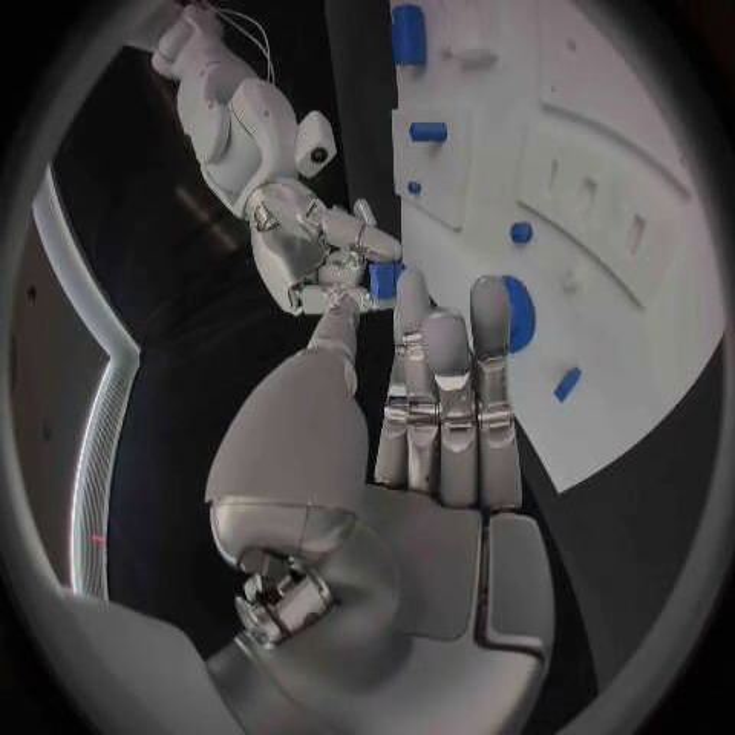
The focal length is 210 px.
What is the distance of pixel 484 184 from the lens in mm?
154

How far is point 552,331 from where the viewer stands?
140 millimetres

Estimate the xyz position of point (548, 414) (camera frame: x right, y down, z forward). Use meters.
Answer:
(0.176, 0.037, 0.162)

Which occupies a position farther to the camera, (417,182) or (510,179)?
(417,182)

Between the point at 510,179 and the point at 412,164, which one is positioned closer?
the point at 510,179

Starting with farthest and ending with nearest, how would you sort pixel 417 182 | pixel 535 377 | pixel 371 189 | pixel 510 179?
pixel 371 189, pixel 417 182, pixel 535 377, pixel 510 179

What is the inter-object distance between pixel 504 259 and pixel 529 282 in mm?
32

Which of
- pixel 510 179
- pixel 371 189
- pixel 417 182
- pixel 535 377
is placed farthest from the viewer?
pixel 371 189

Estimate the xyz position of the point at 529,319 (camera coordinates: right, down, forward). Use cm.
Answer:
(13.9, -3.4, 15.3)

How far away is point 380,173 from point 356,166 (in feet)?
0.537

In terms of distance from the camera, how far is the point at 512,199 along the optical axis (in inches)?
5.27

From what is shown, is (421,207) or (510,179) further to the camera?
(421,207)

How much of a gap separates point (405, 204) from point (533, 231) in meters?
0.226

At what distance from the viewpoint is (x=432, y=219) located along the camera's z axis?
0.825 feet

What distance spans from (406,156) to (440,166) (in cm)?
7.5

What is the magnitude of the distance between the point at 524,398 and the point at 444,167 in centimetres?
21.7

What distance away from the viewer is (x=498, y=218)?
0.514 feet

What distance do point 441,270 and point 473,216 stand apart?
93mm

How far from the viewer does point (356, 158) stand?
44.2cm

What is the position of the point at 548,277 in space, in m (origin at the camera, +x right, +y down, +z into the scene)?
(0.144, -0.058, 0.128)

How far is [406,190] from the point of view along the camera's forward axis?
0.267 metres

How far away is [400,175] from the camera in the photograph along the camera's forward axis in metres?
0.263

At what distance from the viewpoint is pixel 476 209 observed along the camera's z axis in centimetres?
17.7
